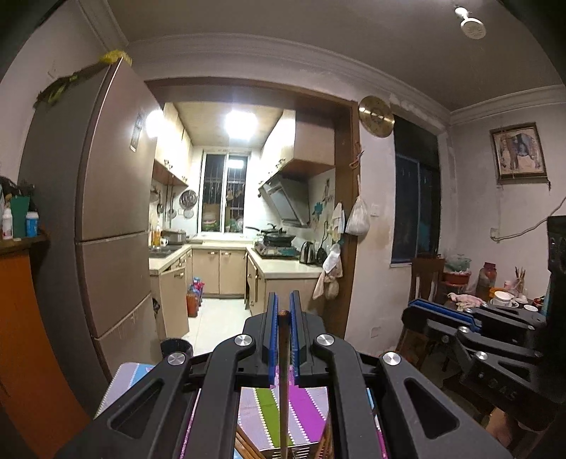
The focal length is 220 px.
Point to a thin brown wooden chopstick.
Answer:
(284, 371)

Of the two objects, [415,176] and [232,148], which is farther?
[232,148]

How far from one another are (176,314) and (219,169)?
247.3cm

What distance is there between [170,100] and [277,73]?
81.8 centimetres

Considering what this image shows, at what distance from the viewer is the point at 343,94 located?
1325 millimetres

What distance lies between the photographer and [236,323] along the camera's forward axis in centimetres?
230.8

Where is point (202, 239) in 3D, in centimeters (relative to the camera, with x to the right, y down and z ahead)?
(-119.3, -1.0, 310.6)

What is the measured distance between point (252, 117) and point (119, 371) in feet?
8.239

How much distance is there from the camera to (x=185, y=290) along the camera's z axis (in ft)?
5.997

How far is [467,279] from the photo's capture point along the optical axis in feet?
4.846

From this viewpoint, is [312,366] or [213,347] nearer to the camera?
[312,366]

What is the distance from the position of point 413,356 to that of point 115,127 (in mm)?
2457

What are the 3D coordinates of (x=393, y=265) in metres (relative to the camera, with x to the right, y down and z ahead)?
(0.890, 0.201, 1.574)

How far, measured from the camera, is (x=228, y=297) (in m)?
3.071

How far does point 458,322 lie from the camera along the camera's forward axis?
96mm

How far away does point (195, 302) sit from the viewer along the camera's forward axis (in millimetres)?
2353

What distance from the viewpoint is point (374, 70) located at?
1290 millimetres

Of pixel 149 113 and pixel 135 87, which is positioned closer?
pixel 135 87
